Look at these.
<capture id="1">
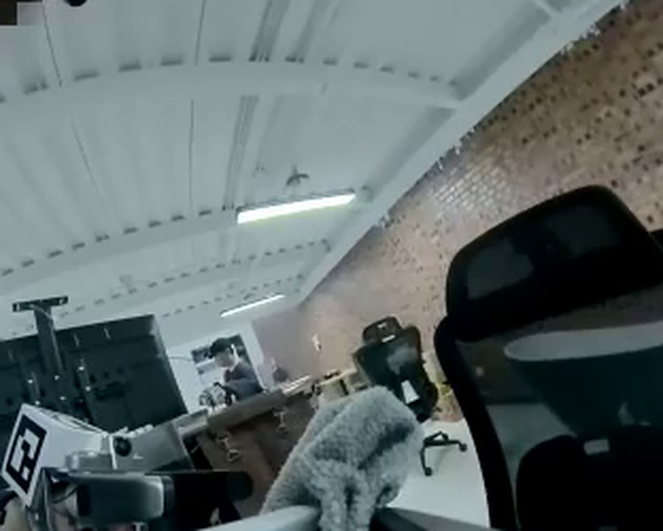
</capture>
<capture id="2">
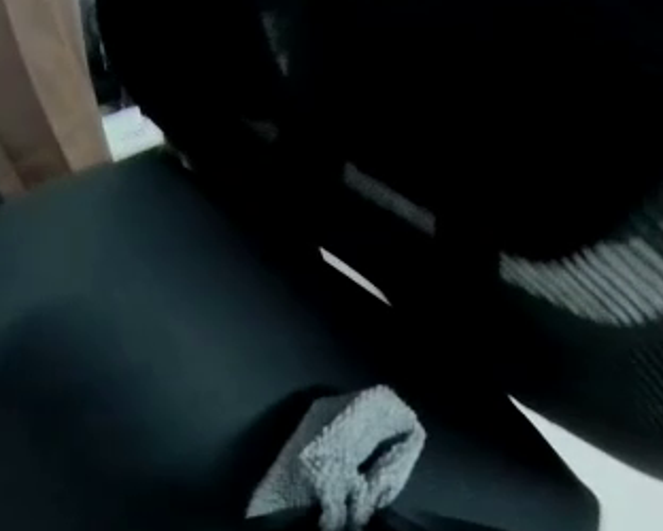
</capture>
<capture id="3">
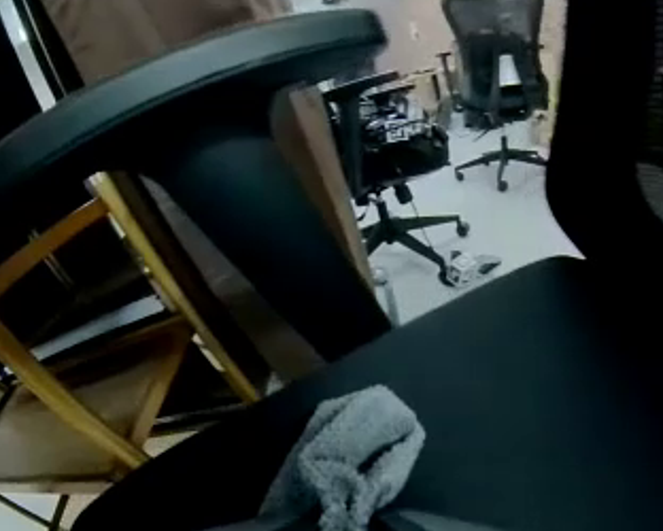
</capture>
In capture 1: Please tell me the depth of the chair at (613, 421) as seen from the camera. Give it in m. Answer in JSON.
{"estimate_m": 0.35}
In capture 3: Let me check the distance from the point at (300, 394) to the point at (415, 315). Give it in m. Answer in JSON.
{"estimate_m": 0.90}
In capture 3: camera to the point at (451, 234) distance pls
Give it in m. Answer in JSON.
{"estimate_m": 1.32}
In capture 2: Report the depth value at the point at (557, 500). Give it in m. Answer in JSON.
{"estimate_m": 0.10}
